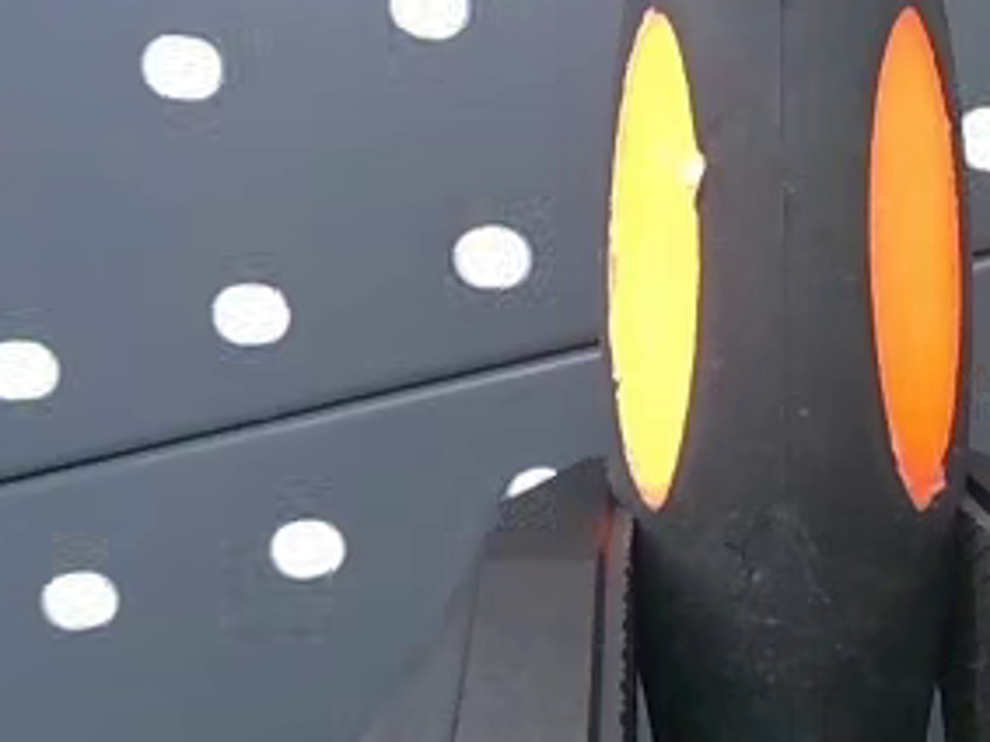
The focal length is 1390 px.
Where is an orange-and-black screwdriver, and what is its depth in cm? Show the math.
Location: (788, 267)
Endpoints: (627, 502), (956, 502)
Size in the image = 956 − 627 = 329 px
True size ≈ 2.0 cm
Distance from the camera = focal length × true size / size in the image = 1390 × 2.0 / 329 = 8.4 cm
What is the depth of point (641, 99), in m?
0.087
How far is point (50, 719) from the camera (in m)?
0.144
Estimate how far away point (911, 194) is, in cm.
8.3
